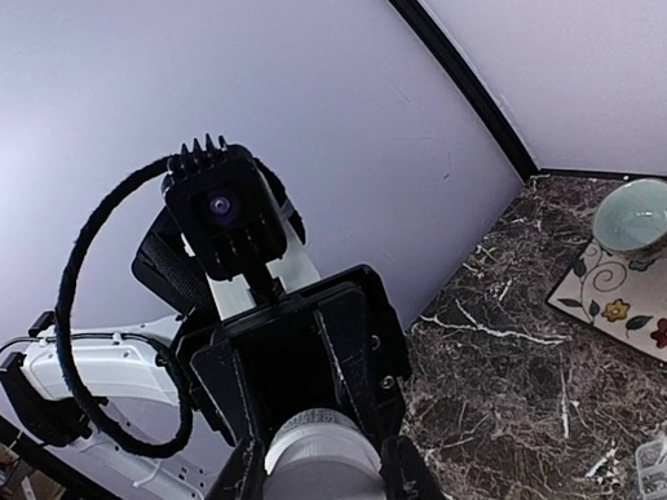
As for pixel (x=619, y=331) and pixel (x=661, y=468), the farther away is pixel (x=619, y=331).
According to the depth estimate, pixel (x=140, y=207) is 606 millimeters from the camera.
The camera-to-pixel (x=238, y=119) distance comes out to 637 millimeters.
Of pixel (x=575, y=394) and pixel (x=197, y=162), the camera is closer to pixel (x=197, y=162).
